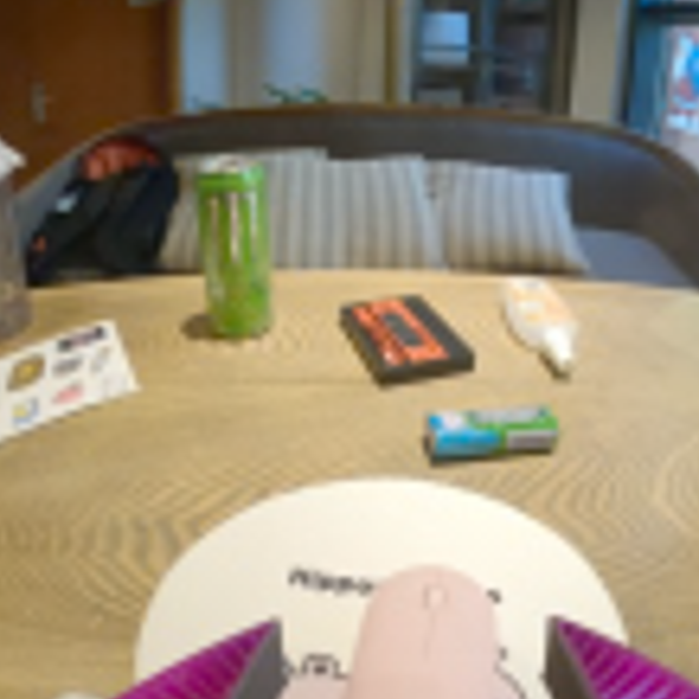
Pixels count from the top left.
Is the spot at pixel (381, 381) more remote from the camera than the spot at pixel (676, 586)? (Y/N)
Y
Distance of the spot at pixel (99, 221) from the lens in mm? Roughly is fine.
1245 mm
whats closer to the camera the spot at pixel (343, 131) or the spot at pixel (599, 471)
The spot at pixel (599, 471)
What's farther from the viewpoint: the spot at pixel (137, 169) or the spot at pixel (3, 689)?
The spot at pixel (137, 169)
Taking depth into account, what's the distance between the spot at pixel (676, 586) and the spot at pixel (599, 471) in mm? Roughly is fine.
98 mm
